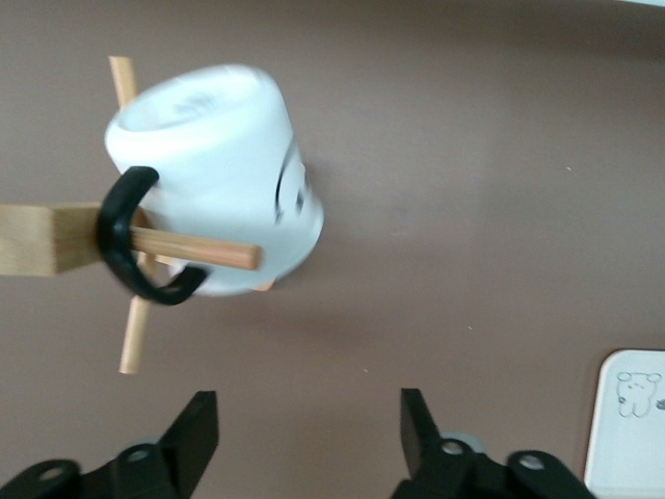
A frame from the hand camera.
Along the line the hand is pointing, how far ahead of the fingertips does the white cup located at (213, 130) lie, in cm? Return JSON.
Answer: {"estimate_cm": 1.4}
Is the white cup positioned to the left or right of the gripper in this frame? Return JSON.
Answer: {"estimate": "left"}
How far is the fingertip position from the black loop handle, in cm? Return JSON.
Answer: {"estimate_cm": 11.7}
Looking at this wrist-camera photo, should the end effector go up or down to be pointed right at the white cup? Return JSON.
Answer: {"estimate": "up"}
